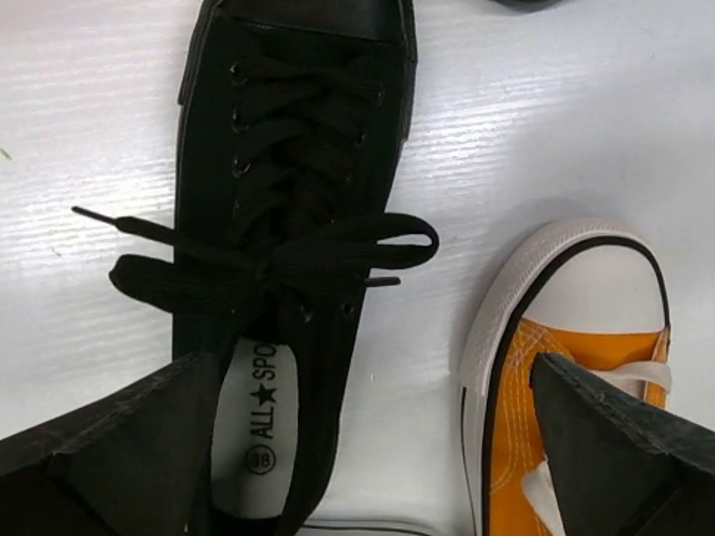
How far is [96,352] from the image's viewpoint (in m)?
0.254

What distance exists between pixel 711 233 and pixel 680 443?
0.232 meters

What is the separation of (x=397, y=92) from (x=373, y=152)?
2.4 centimetres

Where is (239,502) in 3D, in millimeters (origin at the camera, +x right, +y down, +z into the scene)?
(-46, 92, 223)

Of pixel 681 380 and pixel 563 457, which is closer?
pixel 563 457

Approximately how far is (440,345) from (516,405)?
0.047 metres

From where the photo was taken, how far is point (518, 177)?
262 millimetres

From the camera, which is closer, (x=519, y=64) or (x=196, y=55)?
(x=196, y=55)

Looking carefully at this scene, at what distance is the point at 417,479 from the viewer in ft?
0.883

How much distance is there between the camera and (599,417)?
0.099m

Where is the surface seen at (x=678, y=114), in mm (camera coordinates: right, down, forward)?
(152, -73, 266)

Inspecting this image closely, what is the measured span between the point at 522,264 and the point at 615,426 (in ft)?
0.497

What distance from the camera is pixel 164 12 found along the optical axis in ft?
0.806

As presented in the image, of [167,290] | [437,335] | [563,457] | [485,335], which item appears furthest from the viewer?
[437,335]

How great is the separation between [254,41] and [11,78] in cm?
10.6

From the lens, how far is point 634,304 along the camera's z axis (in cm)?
22.3

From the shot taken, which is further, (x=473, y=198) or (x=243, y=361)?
(x=473, y=198)

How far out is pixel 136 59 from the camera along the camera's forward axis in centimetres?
24.6

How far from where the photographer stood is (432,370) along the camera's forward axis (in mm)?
266

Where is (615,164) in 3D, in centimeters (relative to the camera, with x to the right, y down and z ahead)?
(12.1, -4.9, 26.5)

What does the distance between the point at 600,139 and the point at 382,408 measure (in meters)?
0.161

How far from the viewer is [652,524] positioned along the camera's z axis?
0.256 ft

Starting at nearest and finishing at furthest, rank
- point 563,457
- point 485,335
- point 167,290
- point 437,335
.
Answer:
point 563,457 → point 167,290 → point 485,335 → point 437,335
